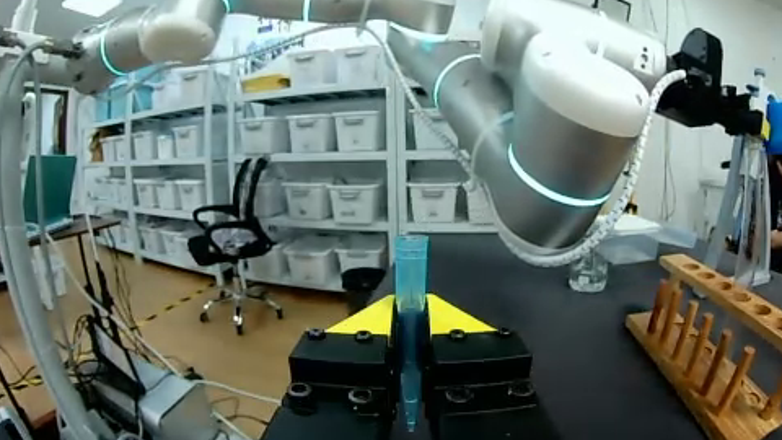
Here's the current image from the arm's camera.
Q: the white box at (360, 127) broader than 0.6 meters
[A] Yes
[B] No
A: B
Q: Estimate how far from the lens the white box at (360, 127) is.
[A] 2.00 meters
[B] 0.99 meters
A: A
